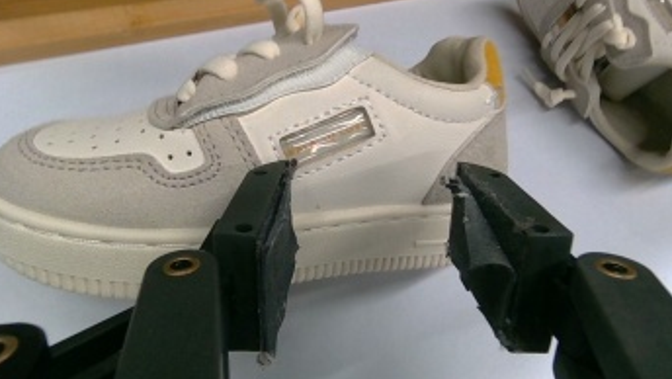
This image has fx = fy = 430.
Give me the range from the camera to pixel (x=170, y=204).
Approximately 10.8 cm
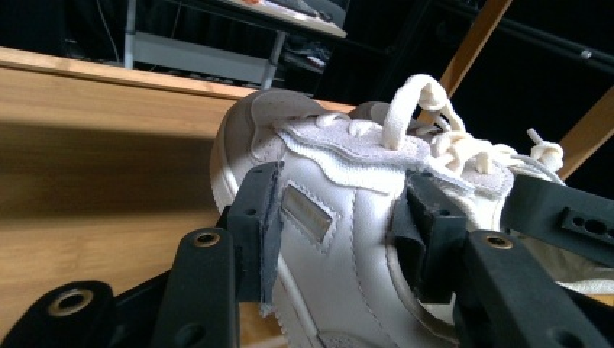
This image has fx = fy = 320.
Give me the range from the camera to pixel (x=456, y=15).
Approximately 123.3 cm
